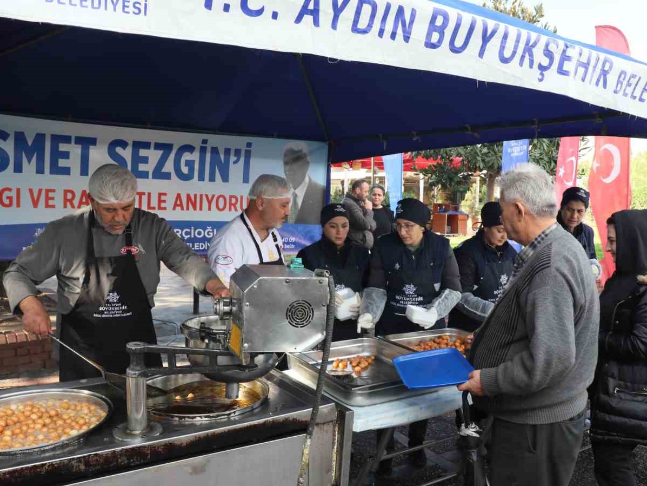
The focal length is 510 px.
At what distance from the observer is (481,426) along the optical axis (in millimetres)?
2474

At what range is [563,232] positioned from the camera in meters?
1.87

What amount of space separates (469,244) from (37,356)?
11.6 feet

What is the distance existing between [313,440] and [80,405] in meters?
0.77

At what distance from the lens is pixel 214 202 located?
4.12 m

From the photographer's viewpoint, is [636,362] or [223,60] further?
[223,60]

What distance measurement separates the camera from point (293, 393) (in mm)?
1829

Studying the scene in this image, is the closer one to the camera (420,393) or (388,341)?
(420,393)

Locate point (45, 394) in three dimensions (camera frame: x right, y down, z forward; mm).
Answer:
(-956, 519, 1749)

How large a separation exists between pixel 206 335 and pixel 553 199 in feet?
4.37

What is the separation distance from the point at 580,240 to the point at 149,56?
3.59 m

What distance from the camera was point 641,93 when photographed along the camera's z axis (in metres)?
2.32

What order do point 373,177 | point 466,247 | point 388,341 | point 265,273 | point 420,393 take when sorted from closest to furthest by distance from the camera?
point 265,273, point 420,393, point 388,341, point 466,247, point 373,177

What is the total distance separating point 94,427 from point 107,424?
0.21 ft

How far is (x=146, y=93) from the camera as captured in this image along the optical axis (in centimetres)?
332

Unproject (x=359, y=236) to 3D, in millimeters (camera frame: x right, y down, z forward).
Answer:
(400, -69, 5617)

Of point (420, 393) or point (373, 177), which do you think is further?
point (373, 177)

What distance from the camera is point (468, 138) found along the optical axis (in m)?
4.08

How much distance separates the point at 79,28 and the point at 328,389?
6.82 ft

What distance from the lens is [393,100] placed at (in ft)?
11.2

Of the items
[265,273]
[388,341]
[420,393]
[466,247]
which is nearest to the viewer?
[265,273]

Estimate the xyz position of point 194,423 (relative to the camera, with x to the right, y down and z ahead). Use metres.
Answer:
(-0.39, 0.54, 1.54)

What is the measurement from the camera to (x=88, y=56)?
273 centimetres
